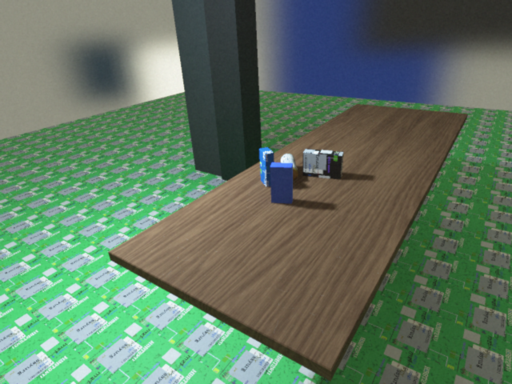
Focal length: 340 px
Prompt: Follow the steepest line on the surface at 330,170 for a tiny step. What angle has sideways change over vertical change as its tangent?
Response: Approx. 0°.

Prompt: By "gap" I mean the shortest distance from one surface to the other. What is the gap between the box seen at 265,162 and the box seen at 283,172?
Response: Approx. 8.0cm.

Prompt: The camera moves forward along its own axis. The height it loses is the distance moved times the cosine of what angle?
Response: Approx. 63°.

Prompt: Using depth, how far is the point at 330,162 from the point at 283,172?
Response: Approx. 23.9cm.

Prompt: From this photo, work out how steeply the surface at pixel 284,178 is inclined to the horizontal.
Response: Approx. 90°.

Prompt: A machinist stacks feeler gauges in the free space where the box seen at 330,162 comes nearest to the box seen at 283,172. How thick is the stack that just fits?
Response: Approx. 17.5cm.

